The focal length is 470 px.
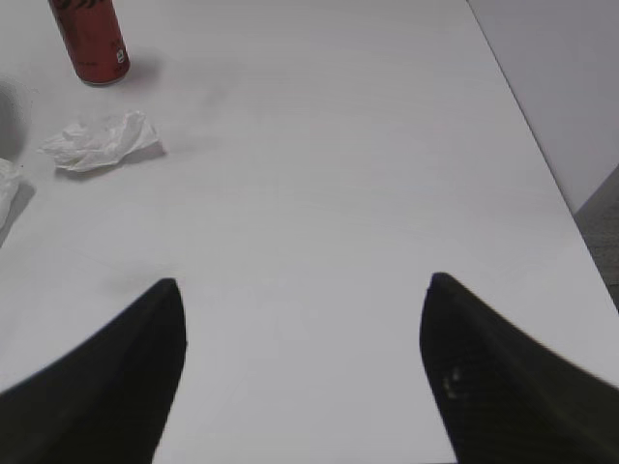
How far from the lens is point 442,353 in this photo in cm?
10.7

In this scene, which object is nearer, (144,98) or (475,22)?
(144,98)

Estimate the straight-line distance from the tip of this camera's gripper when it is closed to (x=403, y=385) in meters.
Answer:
0.238

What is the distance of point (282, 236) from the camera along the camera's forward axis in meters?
0.404

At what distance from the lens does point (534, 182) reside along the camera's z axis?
17.95 inches

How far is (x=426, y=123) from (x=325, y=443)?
330 mm

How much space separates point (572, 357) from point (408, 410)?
132 millimetres

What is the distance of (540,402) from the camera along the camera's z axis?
0.225 feet

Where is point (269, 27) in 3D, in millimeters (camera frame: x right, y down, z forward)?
(-53, -233, 593)

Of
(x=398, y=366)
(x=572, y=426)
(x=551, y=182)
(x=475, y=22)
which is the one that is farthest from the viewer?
(x=475, y=22)

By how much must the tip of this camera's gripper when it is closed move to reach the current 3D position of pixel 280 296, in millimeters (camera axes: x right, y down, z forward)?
(-23, 38, 247)

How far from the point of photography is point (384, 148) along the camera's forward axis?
0.475 metres

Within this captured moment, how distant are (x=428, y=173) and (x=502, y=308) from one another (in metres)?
0.146

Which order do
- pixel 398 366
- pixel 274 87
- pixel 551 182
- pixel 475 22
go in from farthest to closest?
pixel 475 22 → pixel 274 87 → pixel 551 182 → pixel 398 366

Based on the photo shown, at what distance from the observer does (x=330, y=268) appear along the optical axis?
0.387 meters

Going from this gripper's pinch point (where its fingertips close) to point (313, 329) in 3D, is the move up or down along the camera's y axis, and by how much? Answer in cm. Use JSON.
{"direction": "down", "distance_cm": 6.0}

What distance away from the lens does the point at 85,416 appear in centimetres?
6.9

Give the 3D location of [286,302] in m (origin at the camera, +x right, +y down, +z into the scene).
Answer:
(-0.019, 0.068, 0.366)

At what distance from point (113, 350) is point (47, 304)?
12.55 inches

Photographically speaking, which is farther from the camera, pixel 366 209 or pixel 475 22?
pixel 475 22

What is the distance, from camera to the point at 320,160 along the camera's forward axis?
460mm

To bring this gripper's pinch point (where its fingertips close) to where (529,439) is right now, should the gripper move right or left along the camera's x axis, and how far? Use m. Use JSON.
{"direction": "right", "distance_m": 0.033}

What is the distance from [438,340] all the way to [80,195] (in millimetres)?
390

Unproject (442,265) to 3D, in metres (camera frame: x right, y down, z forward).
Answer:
(0.108, 0.042, 0.393)

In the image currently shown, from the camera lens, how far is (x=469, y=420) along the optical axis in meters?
0.094

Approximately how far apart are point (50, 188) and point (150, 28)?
0.848ft
